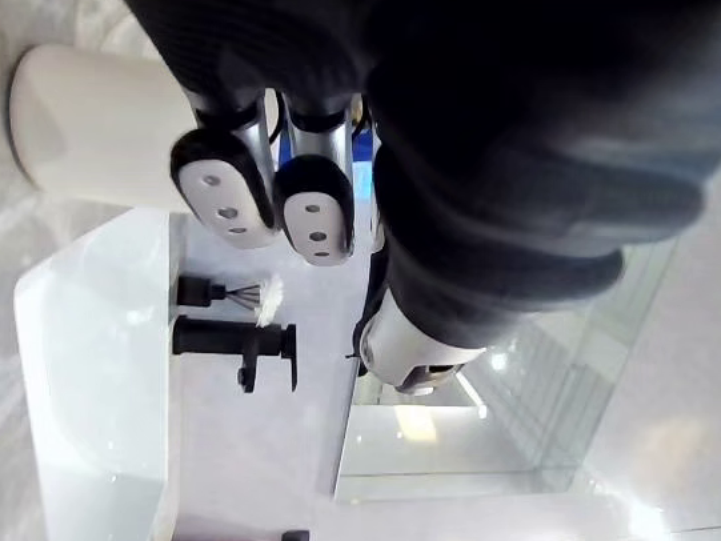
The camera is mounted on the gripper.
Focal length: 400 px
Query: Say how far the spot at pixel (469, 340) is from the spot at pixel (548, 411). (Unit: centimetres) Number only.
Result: 97.9
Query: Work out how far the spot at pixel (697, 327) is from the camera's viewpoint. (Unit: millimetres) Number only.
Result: 944
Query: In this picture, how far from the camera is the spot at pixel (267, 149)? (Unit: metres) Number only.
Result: 0.101
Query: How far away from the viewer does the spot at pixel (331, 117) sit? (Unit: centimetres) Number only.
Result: 9.8
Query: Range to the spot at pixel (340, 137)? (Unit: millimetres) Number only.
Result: 103
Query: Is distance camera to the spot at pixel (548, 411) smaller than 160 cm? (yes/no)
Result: yes
